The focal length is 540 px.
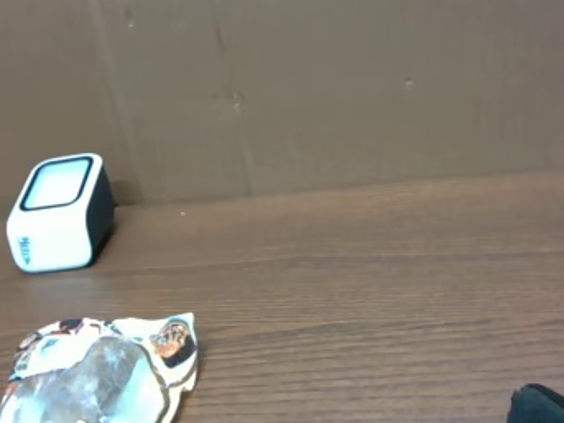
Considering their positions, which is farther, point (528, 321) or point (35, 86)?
point (35, 86)

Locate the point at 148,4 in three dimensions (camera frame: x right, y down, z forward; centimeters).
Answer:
(-14.7, -22.8, 57.9)

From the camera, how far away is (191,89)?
61.7 centimetres

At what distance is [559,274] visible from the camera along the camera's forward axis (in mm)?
423

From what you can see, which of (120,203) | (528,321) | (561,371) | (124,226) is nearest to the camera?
(561,371)

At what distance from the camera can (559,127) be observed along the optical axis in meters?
0.573

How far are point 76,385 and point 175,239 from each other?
25.4cm

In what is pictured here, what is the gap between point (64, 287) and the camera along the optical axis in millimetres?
524

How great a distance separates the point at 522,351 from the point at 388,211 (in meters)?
0.233

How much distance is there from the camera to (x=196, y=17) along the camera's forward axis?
22.76 inches

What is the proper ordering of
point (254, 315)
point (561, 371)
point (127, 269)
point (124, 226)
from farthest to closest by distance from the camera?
point (124, 226) → point (127, 269) → point (254, 315) → point (561, 371)

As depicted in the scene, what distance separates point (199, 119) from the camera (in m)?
0.631

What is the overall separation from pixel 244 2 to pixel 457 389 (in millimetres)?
430

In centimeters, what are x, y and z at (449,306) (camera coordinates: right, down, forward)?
(12.5, 7.1, 40.5)

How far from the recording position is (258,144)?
63.4 cm

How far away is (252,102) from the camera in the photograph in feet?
2.011

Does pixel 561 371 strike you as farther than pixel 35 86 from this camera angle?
No

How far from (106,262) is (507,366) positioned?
15.60 inches

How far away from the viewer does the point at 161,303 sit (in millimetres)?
469

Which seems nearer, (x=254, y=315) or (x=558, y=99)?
(x=254, y=315)

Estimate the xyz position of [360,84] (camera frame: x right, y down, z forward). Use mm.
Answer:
(85, -137, 585)

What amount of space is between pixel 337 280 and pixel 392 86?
0.783 ft

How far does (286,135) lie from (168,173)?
16.2 centimetres
